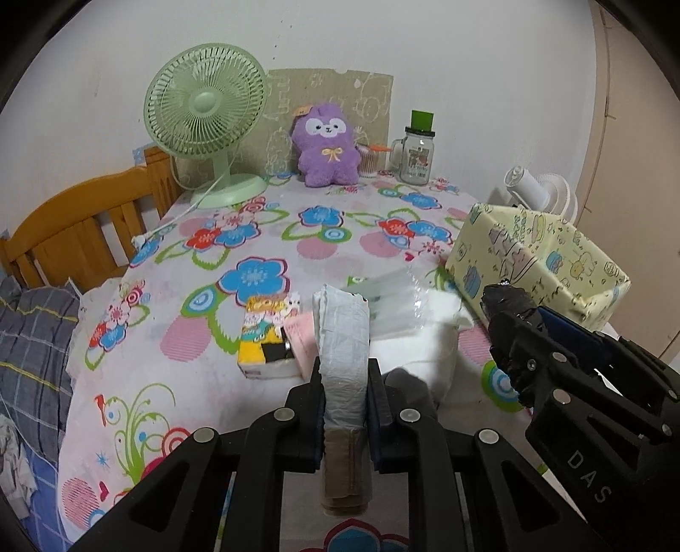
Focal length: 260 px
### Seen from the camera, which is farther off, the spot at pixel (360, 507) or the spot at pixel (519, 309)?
spot at pixel (519, 309)

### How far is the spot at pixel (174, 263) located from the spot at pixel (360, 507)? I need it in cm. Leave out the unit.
35.5

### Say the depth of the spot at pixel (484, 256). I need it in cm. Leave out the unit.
22.5

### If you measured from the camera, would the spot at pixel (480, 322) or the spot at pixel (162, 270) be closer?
spot at pixel (480, 322)

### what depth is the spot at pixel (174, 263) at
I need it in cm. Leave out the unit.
30.5

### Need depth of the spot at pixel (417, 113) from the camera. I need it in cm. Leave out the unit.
46.5

